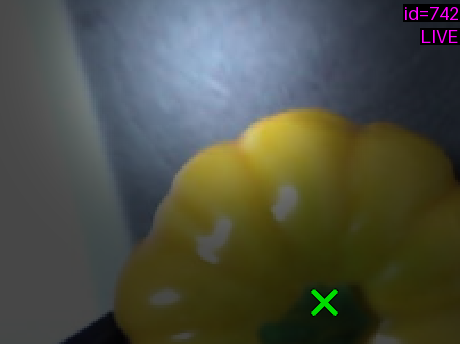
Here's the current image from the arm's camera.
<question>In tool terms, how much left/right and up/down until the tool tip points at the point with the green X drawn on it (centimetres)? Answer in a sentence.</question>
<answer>For the TCP to aim directly at the point with the green X drawn on it, the required in-plane correction is 0.0 cm to the left and 1.8 cm up.</answer>
